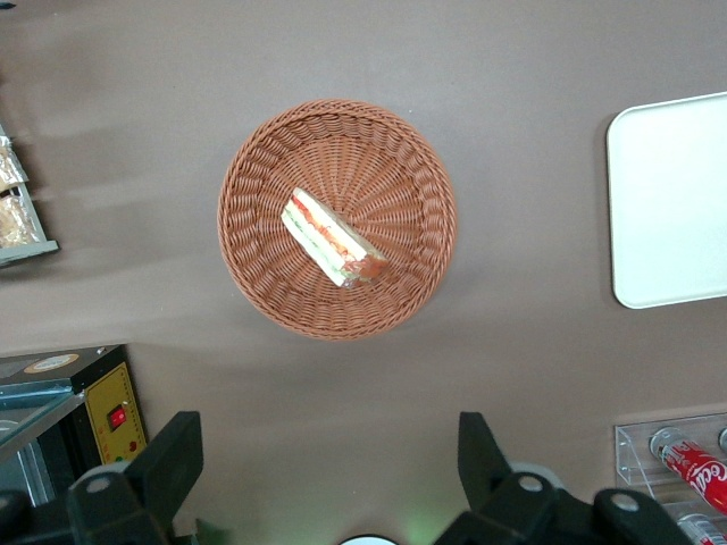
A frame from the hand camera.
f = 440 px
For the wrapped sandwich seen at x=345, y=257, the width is 0.057 m.
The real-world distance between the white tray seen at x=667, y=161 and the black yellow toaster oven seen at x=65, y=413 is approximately 0.798 m.
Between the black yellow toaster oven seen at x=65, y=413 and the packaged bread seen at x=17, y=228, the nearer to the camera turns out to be the black yellow toaster oven.
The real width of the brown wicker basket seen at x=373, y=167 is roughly 0.290 m.
